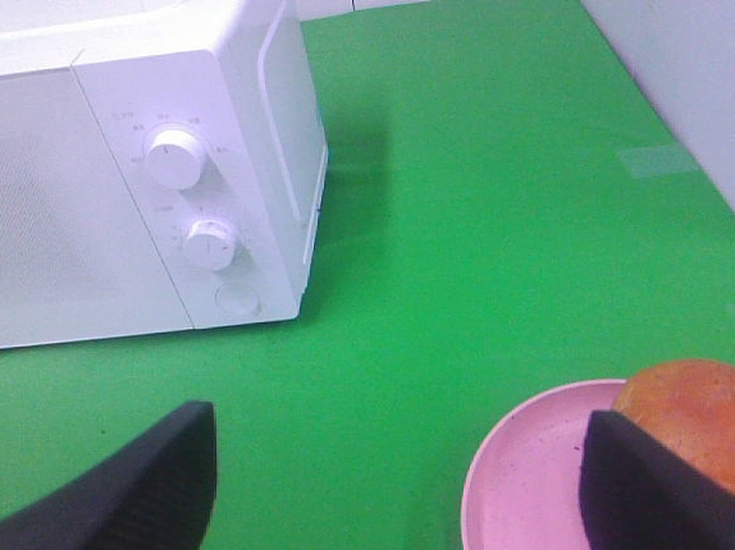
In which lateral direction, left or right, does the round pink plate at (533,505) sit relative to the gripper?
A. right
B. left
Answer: A
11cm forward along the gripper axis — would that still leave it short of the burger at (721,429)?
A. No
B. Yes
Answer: B
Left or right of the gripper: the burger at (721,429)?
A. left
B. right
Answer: B
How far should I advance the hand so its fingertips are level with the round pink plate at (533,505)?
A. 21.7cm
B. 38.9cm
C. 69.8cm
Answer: A
